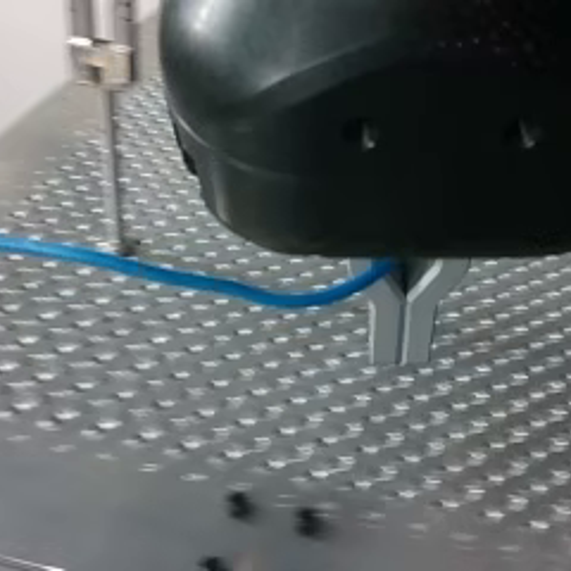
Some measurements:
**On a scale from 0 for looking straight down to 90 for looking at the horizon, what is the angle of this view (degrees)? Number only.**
51

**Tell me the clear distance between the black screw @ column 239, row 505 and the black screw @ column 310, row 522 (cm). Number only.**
2

